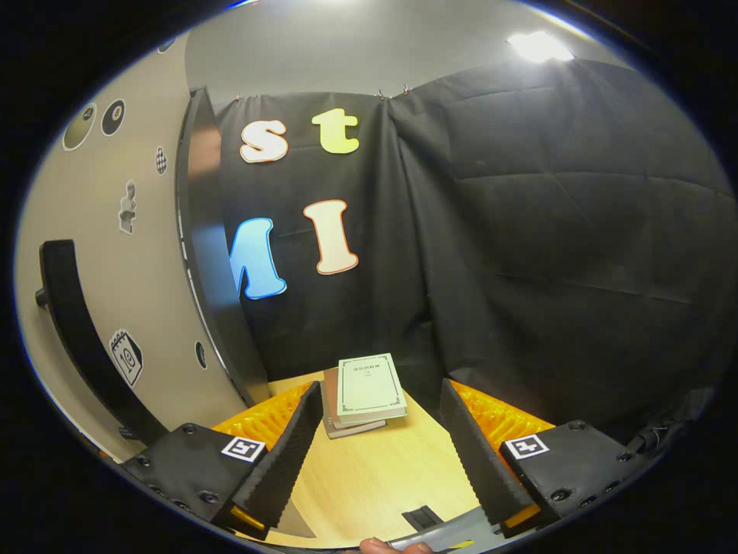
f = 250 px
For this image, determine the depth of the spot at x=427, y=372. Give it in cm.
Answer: ~105 cm
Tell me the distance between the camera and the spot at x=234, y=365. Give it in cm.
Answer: ~37 cm
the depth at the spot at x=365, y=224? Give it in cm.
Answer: ~101 cm
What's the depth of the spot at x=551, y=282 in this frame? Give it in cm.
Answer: ~57 cm
